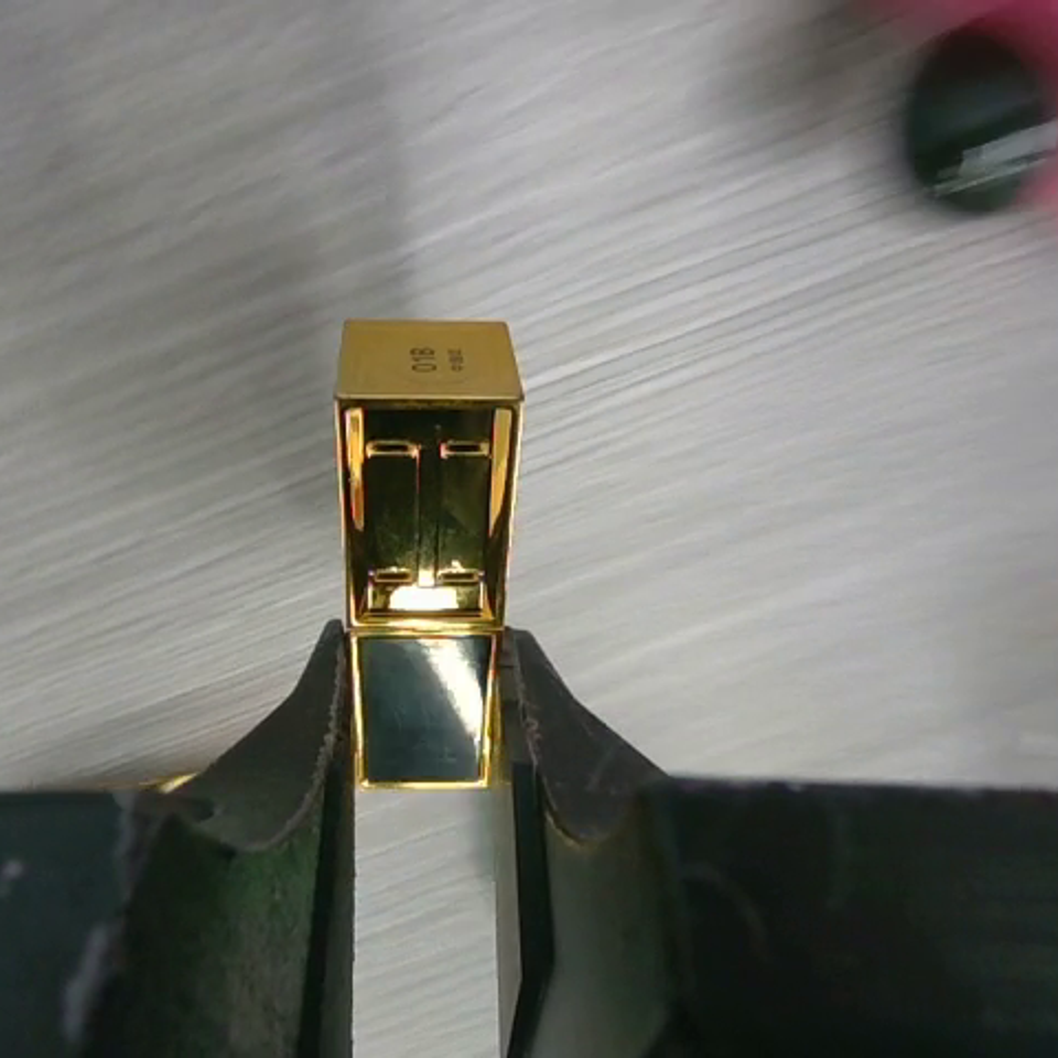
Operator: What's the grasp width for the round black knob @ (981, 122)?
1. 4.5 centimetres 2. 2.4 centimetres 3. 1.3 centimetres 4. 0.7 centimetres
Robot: 2.
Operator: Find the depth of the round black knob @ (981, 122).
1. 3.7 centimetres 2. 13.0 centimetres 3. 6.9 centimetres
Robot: 2.
